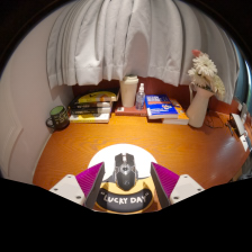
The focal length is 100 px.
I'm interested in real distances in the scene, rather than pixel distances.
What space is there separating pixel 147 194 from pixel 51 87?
0.578m

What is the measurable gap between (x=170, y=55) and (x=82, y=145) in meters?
0.533

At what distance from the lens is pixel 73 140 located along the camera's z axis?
0.379m

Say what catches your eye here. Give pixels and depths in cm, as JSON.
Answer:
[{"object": "black mouse", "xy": [125, 171], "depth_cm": 24.8}, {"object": "wooden desk", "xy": [68, 146], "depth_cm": 35.1}, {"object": "green cup", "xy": [57, 116], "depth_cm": 36.8}, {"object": "small bottle", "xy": [141, 97], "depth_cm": 45.3}, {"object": "white container", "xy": [129, 90], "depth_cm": 45.2}]

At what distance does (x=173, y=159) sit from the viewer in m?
0.315

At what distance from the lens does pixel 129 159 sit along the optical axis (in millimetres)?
292

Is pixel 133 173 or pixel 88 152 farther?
pixel 88 152

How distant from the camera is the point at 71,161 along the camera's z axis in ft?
0.993

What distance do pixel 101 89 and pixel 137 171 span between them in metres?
0.486

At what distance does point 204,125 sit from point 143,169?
0.473 metres

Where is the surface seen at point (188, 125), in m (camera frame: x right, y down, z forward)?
(0.336, -0.001, 0.456)

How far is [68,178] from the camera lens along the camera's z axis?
0.088 meters

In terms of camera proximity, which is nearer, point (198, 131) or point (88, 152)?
point (88, 152)

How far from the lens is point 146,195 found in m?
0.216

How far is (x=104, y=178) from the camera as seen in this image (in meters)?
0.265

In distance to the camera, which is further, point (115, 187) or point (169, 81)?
point (169, 81)

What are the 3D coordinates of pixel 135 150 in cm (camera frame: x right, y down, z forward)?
(3.4, 8.9, 34.9)

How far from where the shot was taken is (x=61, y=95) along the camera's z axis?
0.460 metres
